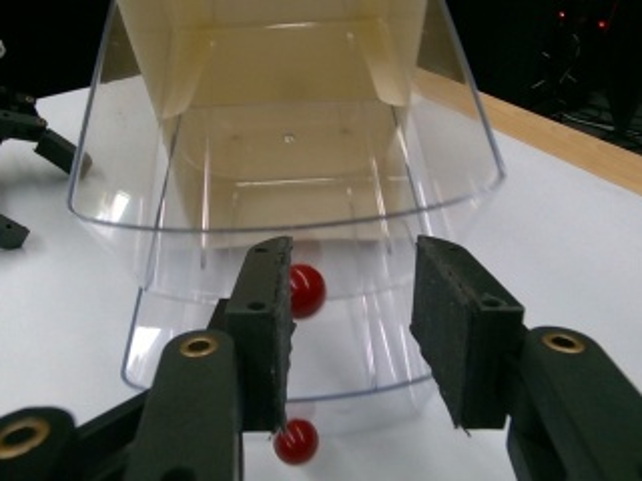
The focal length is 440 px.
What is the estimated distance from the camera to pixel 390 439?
0.644 ft

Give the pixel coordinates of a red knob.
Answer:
[307, 291]

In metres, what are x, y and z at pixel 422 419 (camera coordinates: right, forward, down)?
(0.047, 0.204, 0.084)

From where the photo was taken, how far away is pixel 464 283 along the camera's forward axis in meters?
0.08

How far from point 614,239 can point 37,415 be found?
13.25 inches

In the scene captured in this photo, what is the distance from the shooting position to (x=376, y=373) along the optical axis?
0.22m

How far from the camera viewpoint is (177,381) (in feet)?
0.20

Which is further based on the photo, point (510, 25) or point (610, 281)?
point (510, 25)

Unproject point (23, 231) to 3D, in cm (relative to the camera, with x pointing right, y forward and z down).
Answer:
(-19.7, 28.3, -0.6)

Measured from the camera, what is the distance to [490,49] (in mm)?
1515

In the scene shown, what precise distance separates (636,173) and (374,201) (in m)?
0.27

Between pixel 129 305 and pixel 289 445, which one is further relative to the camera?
pixel 129 305

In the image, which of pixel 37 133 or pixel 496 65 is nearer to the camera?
pixel 37 133

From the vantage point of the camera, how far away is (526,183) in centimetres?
34.4

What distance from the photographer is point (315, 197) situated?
0.29 meters

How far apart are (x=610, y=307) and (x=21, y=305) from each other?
34.7cm

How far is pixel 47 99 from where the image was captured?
467mm

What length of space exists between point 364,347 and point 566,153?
1.025 ft
